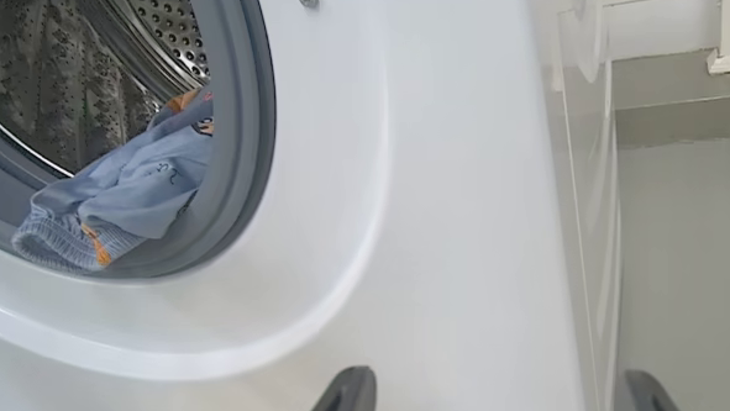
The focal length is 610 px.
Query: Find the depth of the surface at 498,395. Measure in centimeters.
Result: about 35.9 cm
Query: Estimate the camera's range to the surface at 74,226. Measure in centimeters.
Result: about 40.3 cm
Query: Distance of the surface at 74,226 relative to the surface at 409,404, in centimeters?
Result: about 23.5 cm
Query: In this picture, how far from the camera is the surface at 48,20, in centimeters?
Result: about 68.3 cm
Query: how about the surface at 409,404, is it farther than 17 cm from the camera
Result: yes
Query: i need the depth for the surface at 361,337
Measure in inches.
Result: about 14.5 in
